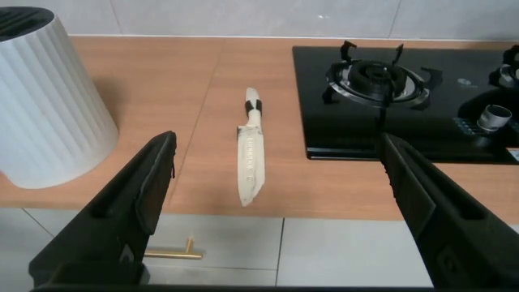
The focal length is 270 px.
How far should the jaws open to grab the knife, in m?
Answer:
Approximately 0.040 meters.
